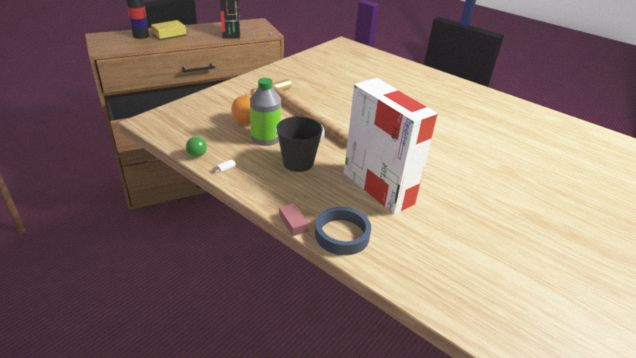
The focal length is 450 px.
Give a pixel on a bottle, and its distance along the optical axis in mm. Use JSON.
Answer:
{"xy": [265, 114], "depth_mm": 938}

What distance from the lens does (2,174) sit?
215.5 cm

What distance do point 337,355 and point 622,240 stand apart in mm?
972

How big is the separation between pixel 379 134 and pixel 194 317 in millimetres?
1120

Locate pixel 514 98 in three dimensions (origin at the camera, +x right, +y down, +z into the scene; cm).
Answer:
(54.1, -22.2, 124.8)

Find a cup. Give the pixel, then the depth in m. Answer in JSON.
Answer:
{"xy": [299, 149], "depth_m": 0.873}

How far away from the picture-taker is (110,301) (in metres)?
1.624

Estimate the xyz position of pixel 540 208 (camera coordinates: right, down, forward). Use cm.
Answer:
(42.8, 5.7, 87.1)

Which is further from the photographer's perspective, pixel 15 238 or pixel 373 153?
pixel 15 238

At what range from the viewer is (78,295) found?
163.5 centimetres

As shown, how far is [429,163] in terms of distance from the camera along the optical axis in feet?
3.181

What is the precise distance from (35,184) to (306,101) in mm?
1616

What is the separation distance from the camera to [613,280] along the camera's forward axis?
0.734 meters

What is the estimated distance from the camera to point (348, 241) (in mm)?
734

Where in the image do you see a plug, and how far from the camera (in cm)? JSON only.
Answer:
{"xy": [224, 166], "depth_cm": 90.1}

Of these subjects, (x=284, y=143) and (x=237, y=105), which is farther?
(x=237, y=105)

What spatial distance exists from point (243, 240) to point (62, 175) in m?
0.992

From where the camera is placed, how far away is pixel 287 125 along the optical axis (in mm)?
925

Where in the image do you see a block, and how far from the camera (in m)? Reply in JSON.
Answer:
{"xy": [293, 219], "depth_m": 0.775}

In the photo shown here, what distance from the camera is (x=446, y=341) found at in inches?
24.80

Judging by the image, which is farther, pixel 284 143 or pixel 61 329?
pixel 61 329
